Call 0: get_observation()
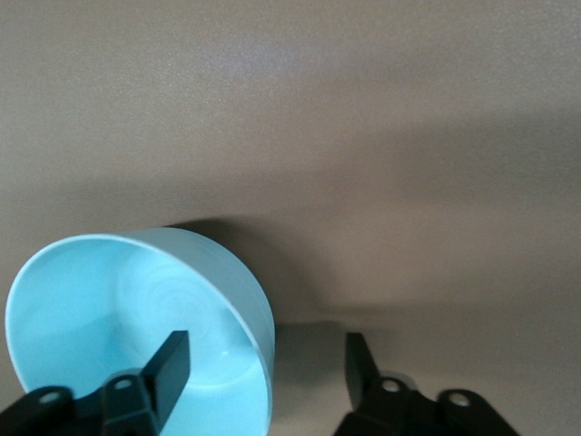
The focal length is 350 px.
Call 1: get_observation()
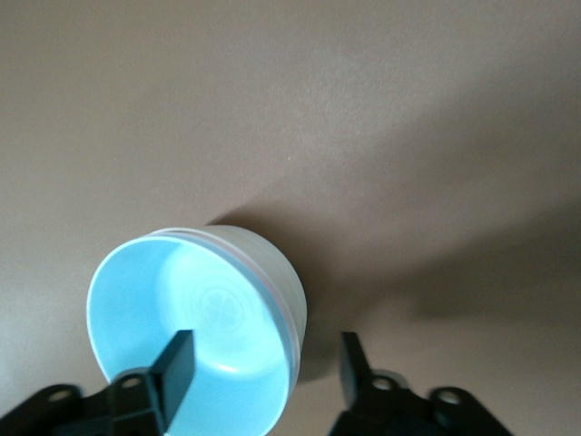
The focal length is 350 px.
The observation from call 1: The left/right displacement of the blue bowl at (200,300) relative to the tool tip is 4.4 cm to the left.
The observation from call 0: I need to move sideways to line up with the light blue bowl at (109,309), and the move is 8.7 cm to the left.
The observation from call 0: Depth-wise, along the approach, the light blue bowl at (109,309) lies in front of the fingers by 2.4 cm.
